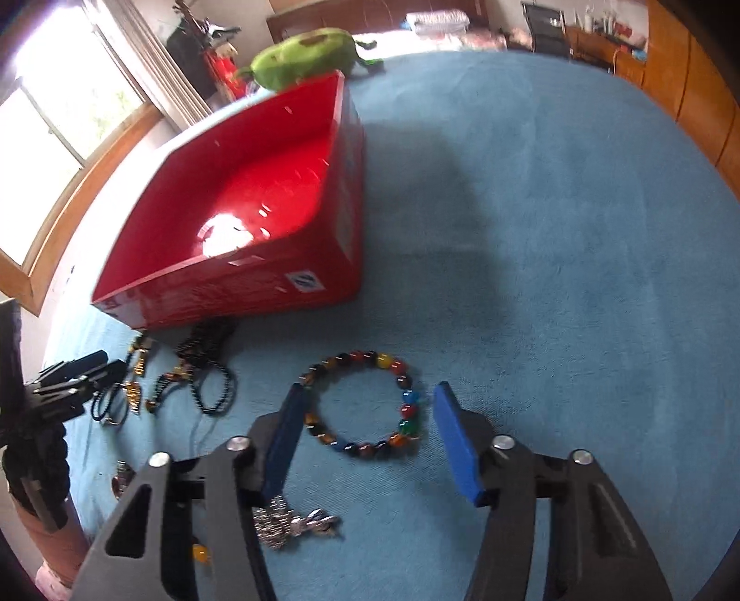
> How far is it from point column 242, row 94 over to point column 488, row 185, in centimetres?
Looks like 234.1 cm.
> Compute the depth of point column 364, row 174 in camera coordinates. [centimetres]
21.7 cm, roughly.
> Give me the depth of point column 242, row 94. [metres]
About 1.524 m from the camera.
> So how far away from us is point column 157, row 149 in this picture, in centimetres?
Roughly 119.1 cm from the viewpoint.
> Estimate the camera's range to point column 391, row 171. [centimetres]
21.0 cm from the camera.
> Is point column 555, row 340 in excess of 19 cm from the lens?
nope
